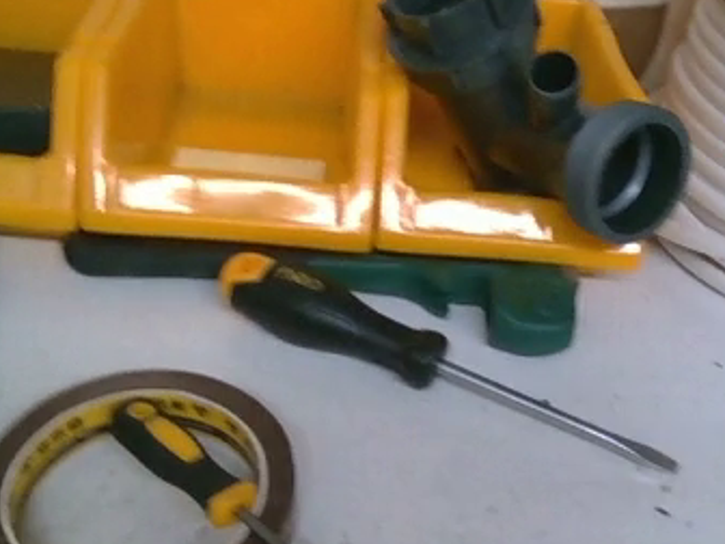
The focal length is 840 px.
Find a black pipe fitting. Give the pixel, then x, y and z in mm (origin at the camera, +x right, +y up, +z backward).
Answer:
(529, 78), at (67, 76, -337)

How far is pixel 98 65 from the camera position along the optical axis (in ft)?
1.20

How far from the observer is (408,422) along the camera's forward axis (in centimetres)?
32.7

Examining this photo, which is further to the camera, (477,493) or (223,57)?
(223,57)

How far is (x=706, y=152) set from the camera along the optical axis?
38.0cm

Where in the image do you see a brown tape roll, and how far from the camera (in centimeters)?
[130,510], 29.0 centimeters

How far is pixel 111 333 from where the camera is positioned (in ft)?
1.17

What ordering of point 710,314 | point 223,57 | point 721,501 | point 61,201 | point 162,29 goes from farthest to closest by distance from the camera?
point 223,57
point 162,29
point 710,314
point 61,201
point 721,501

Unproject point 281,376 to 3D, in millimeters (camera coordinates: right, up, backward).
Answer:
(-32, -42, -342)

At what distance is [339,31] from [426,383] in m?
0.23

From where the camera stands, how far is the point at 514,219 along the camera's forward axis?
35.9 cm

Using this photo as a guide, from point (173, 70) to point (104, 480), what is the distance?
0.26 m

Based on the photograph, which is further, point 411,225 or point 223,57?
point 223,57

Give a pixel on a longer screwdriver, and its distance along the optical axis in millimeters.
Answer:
(432, 363), 330 millimeters

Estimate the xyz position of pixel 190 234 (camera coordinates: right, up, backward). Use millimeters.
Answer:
(-70, 15, -365)

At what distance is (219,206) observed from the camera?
36.1 centimetres

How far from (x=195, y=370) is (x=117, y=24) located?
15.9 centimetres

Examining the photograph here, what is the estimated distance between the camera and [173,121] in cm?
47.4

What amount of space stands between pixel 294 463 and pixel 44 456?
83 millimetres

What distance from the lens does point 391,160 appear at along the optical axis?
1.190 ft
